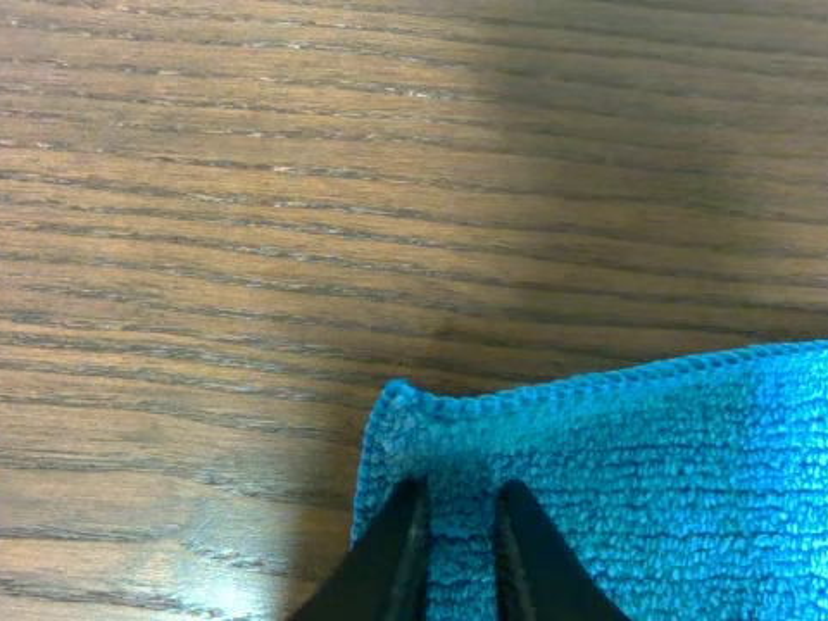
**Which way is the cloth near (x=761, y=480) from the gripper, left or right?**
right

